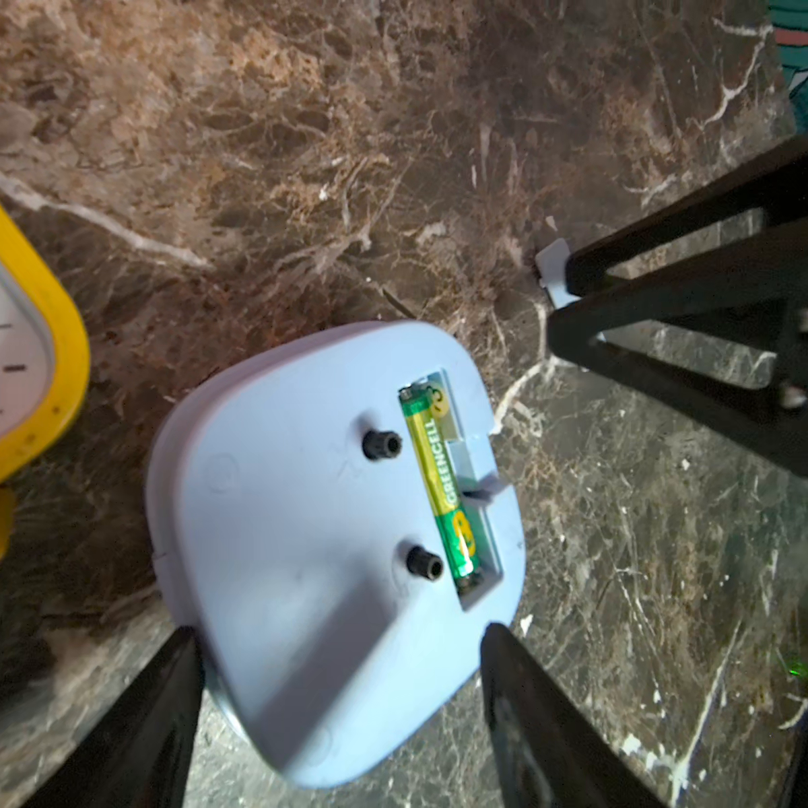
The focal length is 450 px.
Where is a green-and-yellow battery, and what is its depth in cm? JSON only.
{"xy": [413, 396], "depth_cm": 11.7}
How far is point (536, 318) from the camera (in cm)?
20.0
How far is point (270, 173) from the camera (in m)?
0.140
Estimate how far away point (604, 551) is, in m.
0.216
